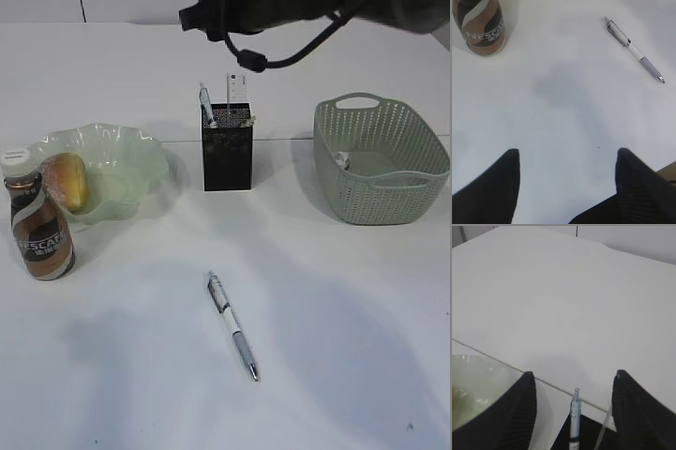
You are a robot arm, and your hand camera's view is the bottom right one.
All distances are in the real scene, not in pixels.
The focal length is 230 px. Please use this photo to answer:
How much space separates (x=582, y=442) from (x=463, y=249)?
738 mm

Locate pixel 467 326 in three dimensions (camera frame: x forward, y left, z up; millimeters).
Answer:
(514, 211, 26)

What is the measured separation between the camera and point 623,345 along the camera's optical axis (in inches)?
18.64

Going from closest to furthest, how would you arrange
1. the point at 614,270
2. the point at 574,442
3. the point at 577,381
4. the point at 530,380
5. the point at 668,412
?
the point at 668,412
the point at 530,380
the point at 574,442
the point at 577,381
the point at 614,270

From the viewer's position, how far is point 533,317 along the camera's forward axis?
1.752 feet

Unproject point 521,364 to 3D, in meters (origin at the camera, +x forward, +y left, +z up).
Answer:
(0.442, 0.081, -0.049)

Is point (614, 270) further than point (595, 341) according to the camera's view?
Yes

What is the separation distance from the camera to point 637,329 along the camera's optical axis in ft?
1.661

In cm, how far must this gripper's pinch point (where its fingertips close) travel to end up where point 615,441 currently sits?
16.1

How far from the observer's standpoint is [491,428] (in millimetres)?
70

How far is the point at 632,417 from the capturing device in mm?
92

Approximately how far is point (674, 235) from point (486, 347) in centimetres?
62.5

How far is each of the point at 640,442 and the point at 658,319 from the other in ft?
1.610

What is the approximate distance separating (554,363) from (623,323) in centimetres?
19.0

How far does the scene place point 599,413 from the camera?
14.70 inches

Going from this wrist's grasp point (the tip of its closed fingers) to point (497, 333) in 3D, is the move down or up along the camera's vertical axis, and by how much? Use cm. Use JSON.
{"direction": "up", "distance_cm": 3.1}

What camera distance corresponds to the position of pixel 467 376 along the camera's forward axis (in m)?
0.389

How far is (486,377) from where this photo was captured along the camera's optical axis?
383mm

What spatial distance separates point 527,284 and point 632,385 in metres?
0.569

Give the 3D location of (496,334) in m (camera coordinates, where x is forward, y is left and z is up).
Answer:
(0.495, 0.142, 0.007)

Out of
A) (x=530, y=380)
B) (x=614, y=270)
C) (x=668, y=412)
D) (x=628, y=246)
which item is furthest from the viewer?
(x=628, y=246)

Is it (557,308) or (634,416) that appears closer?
(634,416)

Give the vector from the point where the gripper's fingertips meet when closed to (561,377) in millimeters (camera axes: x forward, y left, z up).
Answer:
(298, 10, -52)

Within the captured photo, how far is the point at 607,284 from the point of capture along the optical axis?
627 mm

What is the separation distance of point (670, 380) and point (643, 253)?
50.8cm

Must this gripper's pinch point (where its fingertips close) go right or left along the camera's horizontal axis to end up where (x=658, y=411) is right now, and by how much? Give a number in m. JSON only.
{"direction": "right", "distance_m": 0.028}

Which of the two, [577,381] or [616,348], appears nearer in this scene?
[577,381]
